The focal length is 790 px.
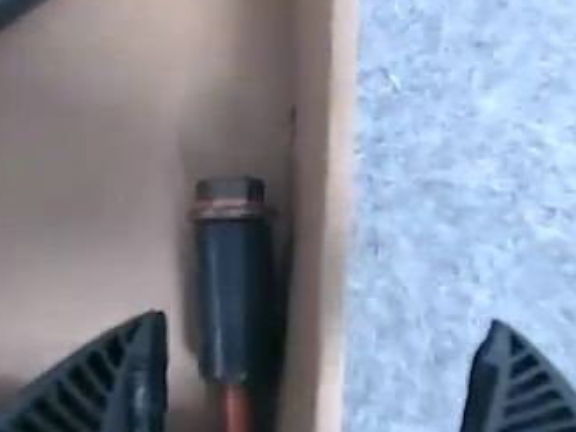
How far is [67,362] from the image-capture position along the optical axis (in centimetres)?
10.9

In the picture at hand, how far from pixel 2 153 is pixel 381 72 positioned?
0.312 feet

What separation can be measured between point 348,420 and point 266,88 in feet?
0.267

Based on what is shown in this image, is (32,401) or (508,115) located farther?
(508,115)

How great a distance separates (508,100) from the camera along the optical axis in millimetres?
202

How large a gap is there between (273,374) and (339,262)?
0.139ft

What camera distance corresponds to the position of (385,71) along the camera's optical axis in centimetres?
20.0

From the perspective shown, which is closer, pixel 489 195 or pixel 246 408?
pixel 246 408

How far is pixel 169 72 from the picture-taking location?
192 mm

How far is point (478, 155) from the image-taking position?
0.200 metres

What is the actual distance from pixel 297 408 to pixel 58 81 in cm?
9.6

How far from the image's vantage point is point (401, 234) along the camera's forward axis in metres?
0.195

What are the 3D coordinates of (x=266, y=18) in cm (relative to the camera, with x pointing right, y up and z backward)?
(-0.5, 4.9, -19.6)

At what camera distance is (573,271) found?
0.198 m

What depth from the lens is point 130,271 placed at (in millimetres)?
185

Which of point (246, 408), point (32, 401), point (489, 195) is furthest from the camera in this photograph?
point (489, 195)

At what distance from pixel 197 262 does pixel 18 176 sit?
49mm

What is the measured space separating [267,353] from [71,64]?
8.4 cm

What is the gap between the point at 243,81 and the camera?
19.3cm

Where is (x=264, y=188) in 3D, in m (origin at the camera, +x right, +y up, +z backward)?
(-0.006, 0.006, -0.188)

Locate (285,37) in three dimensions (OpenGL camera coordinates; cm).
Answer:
(-0.1, 4.4, -19.6)

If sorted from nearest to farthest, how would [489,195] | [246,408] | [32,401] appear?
[32,401], [246,408], [489,195]

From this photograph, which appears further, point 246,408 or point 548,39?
point 548,39
